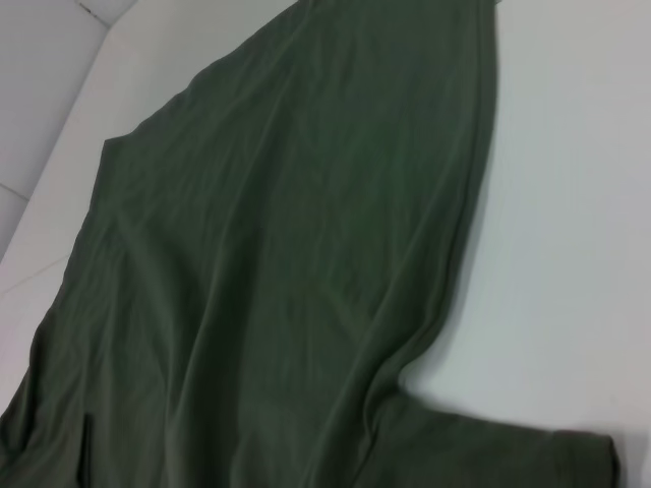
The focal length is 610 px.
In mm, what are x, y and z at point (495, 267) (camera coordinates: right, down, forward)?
(75, 10, 281)

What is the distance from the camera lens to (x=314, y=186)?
1.358 ft

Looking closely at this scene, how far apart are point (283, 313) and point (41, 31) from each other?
0.972 meters

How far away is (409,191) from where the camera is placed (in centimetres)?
34.3

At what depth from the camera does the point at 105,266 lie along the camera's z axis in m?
0.596

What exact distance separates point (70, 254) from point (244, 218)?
1.032 feet

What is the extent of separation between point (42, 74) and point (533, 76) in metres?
0.986

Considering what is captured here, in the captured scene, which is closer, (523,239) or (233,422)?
(523,239)

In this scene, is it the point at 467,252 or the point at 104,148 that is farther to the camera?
the point at 104,148

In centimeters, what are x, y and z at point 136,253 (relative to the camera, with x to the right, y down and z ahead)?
(-17.3, 0.6, 55.2)

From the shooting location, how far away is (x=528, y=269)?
0.268m

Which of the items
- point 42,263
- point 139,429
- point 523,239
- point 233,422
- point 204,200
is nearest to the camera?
point 523,239

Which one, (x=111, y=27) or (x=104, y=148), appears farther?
(x=111, y=27)

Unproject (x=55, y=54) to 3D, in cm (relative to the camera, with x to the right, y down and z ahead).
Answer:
(-48.9, -34.1, 110.4)

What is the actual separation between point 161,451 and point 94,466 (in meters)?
0.078

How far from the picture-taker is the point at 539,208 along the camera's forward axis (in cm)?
28.0

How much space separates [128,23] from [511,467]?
1.076 metres

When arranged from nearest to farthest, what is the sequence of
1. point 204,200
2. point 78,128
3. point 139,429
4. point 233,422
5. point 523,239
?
point 523,239, point 233,422, point 139,429, point 204,200, point 78,128

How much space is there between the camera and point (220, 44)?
70.3cm

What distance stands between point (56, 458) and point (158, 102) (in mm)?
445

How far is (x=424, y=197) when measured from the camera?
0.330 m

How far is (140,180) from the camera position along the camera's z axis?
647 millimetres

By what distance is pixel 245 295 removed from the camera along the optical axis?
39.9cm
